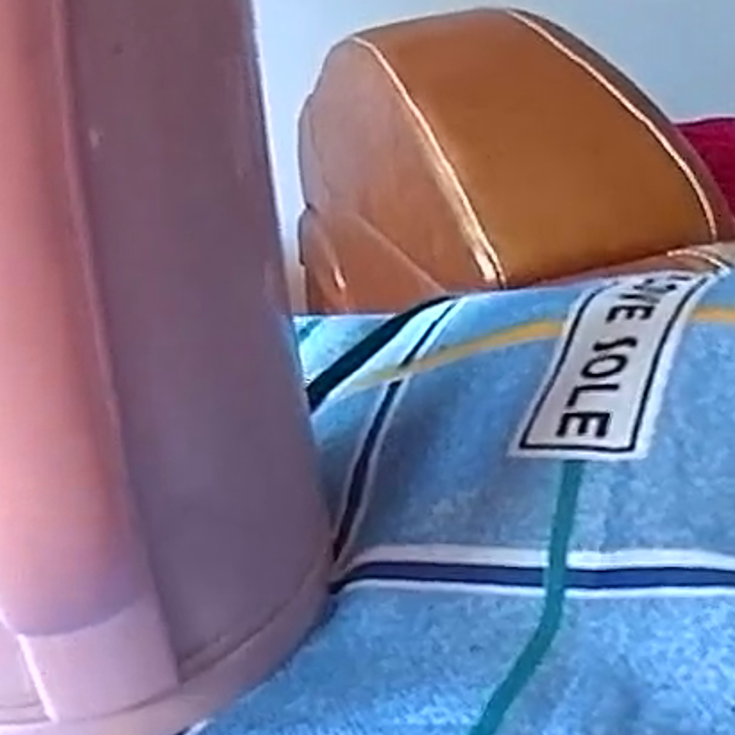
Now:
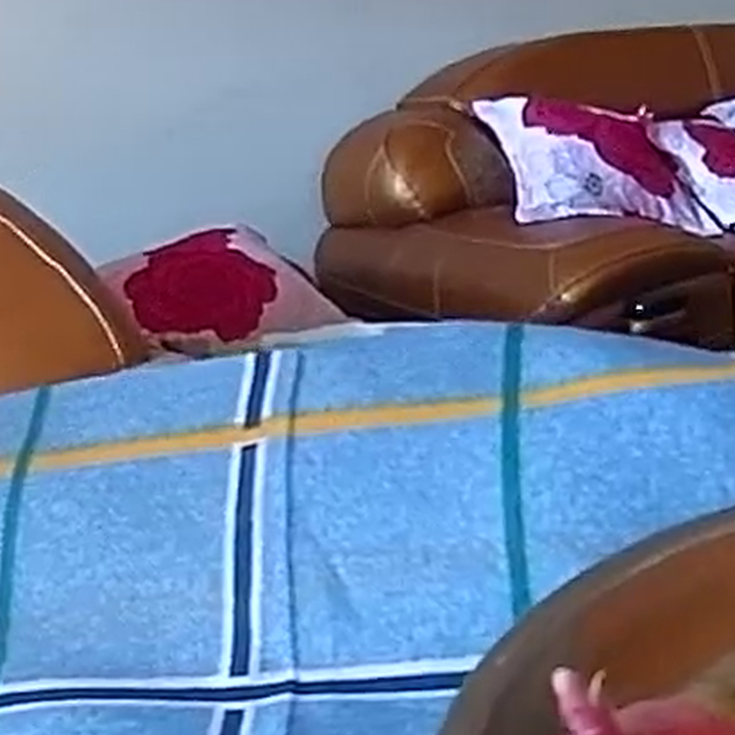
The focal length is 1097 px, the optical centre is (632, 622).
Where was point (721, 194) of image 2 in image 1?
out of view
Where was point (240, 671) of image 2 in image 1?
out of view
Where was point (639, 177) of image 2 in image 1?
out of view
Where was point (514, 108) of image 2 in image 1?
out of view
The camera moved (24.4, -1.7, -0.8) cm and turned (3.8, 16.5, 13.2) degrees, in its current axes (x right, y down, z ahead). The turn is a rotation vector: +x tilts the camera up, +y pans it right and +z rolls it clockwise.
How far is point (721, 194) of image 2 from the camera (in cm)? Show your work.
Match in image 1: out of view, so can't triangulate
Depth by eye ~ 237.9 cm
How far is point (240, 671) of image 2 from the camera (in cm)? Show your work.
Match in image 1: out of view, so can't triangulate
Depth by eye ~ 28.5 cm
